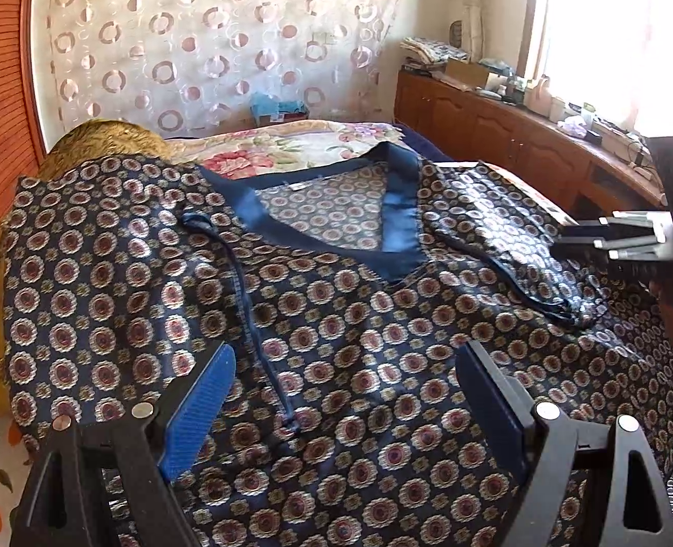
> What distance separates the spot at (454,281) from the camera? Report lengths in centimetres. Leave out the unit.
22.4
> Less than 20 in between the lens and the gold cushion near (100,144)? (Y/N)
Y
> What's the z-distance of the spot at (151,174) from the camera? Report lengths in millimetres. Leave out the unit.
223
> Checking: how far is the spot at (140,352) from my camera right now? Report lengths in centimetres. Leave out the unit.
13.7
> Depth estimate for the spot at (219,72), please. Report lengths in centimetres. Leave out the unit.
150.2
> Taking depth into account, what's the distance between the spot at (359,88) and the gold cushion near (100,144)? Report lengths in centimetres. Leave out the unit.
199.9
